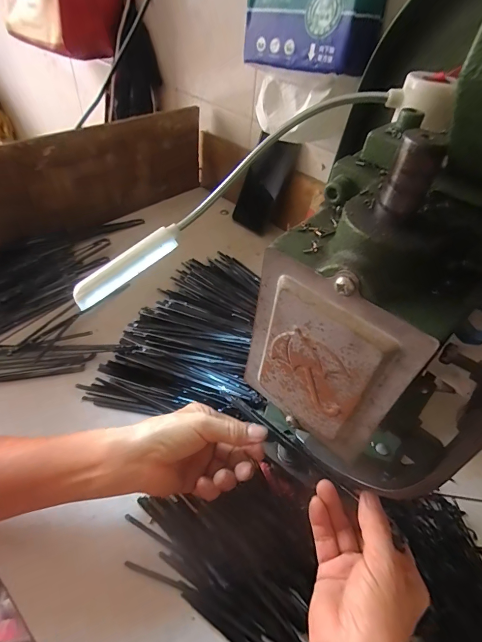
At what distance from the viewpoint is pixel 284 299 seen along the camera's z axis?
0.187 metres

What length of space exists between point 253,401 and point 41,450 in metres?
0.209

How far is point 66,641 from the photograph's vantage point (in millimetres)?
267

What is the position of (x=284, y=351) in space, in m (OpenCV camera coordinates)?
(0.025, 0.018, 0.209)

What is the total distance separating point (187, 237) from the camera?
28.06 inches

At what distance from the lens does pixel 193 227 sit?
28.18 inches

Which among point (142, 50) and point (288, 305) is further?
point (142, 50)

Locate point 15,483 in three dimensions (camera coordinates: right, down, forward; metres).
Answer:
(-0.166, 0.120, 0.266)

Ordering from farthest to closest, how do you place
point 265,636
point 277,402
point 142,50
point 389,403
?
1. point 142,50
2. point 265,636
3. point 277,402
4. point 389,403

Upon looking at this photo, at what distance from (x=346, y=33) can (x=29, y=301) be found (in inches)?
20.36

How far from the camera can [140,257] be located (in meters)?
0.262

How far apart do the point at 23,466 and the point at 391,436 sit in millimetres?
265

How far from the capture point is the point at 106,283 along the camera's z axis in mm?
257

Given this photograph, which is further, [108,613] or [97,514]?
[97,514]

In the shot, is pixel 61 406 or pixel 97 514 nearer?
pixel 97 514

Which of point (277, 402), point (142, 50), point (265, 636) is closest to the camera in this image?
point (277, 402)

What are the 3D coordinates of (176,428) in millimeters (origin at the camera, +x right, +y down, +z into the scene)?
(-50, 85, 284)

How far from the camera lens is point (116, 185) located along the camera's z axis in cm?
63.4

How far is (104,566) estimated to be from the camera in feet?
0.989

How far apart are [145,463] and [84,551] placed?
11.5cm

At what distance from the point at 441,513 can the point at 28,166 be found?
0.683m

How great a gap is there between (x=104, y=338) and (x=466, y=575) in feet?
1.502

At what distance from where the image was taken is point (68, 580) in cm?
29.3
